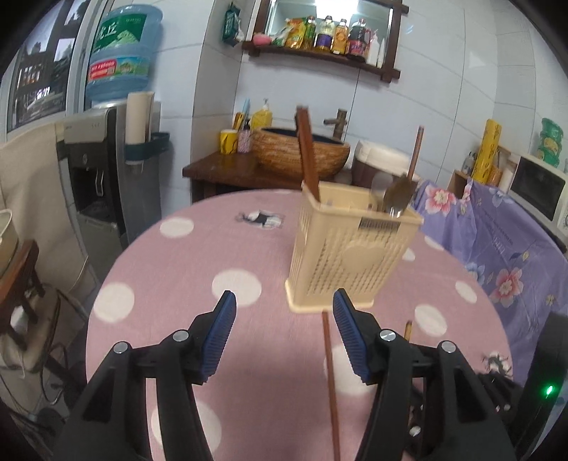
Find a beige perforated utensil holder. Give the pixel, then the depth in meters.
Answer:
[348,248], 0.224 meters

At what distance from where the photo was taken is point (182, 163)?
76.0 cm

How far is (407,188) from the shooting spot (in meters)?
0.240

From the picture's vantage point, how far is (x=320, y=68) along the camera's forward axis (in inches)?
32.12

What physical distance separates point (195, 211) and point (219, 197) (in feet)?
0.303

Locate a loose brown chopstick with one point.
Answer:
[330,372]

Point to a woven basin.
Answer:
(294, 153)

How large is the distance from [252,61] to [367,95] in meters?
0.607

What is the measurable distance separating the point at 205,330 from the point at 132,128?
69.7cm

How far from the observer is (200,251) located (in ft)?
1.148

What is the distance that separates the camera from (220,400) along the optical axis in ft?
0.542

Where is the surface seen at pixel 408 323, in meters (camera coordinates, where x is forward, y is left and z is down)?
(0.273, -0.188, 0.130)

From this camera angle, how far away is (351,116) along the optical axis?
0.927 metres

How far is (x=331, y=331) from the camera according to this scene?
10.25 inches

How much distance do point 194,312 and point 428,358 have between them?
0.848 ft

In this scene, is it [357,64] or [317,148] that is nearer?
[317,148]

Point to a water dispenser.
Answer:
(103, 160)

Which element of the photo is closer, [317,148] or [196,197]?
[317,148]

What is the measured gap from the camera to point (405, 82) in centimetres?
76.4

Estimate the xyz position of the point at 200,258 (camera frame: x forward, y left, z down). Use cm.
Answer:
(33.6, 13.7, 3.3)

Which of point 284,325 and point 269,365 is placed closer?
point 269,365
